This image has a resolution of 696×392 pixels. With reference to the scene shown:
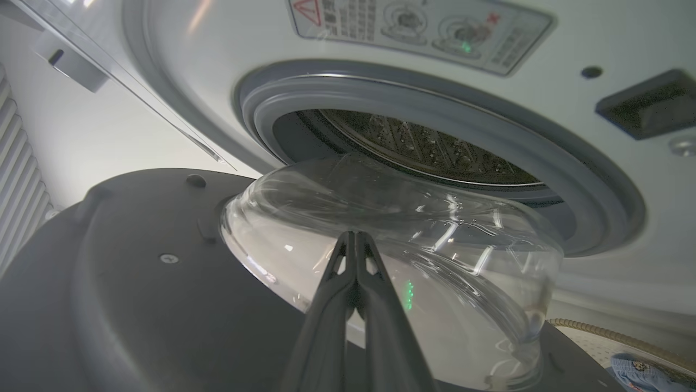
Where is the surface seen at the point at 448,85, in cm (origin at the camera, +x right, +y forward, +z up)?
(4.5, 11.9, 4.9)

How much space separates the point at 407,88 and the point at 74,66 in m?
0.288

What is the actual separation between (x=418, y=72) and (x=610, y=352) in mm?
515

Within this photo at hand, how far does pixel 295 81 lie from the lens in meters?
0.154

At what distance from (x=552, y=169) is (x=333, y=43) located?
12.6cm

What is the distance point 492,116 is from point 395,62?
51 millimetres

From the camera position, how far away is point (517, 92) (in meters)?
0.110

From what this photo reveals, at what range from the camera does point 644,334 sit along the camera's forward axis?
0.299m

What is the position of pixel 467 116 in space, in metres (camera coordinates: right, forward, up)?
(0.057, 0.127, 0.038)

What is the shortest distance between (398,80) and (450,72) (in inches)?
0.94

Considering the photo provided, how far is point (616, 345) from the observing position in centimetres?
35.8

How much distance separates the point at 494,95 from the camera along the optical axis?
11.5 centimetres

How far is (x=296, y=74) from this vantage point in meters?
0.152

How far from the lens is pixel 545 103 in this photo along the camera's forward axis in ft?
0.352

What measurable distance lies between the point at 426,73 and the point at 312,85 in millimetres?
63

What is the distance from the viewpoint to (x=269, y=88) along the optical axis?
16.9 cm

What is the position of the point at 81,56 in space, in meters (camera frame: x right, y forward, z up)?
(-0.230, 0.220, 0.122)

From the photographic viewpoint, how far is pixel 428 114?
0.133 metres
